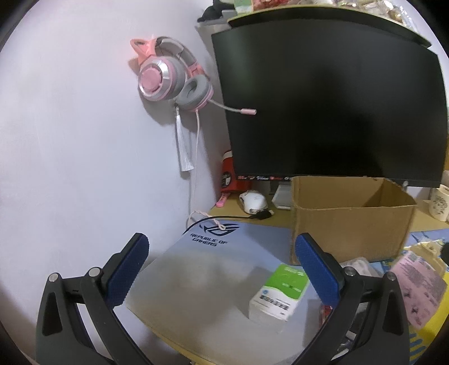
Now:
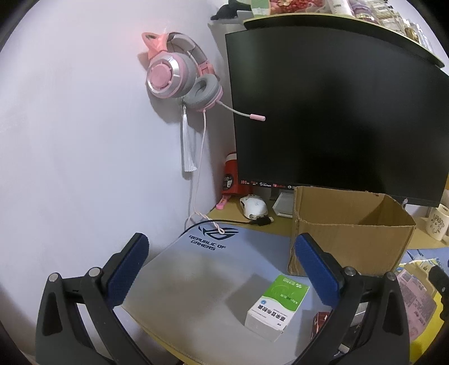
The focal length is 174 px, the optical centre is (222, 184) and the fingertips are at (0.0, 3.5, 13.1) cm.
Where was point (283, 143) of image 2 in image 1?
[276, 136]
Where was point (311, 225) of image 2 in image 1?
[308, 211]
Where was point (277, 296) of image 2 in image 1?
[278, 285]
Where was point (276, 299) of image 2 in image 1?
[278, 288]
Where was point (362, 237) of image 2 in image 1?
[362, 219]
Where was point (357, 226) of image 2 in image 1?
[356, 208]
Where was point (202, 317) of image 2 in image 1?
[206, 313]
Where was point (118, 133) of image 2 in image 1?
[114, 138]
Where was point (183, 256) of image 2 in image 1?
[186, 254]
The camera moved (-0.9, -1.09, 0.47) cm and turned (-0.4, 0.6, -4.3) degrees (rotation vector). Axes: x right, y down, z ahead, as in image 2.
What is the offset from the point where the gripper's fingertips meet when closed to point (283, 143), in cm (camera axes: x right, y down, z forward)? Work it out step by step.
Match in image 1: (276, 136)
Lens distortion: small
With the camera's turn undone = (276, 136) rotated by (0.4, -0.6, 4.3) degrees = (278, 139)
Parallax in x = 278 − 283 = -5 px, too small to triangulate
Depth ≈ 33.3 cm
Right of the camera ≈ 12.5 cm
Down from the camera ≈ -8.4 cm
From the fingertips = (right, down, depth) − fingertips = (12.5, -8.4, 33.3) − (0.0, 3.5, 13.1) = (12.5, -11.9, 20.2) cm
Between the fingers? no
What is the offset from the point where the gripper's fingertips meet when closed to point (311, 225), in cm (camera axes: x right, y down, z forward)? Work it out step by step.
Match in image 1: (308, 211)
Lens distortion: too large to triangulate
Depth ≈ 19.8 cm
Right of the camera ≈ 11.5 cm
Down from the camera ≈ 5.3 cm
From the fingertips = (right, down, depth) − fingertips = (11.5, 5.3, 19.8) − (0.0, 3.5, 13.1) = (11.5, 1.8, 6.7) cm
Between the fingers? no
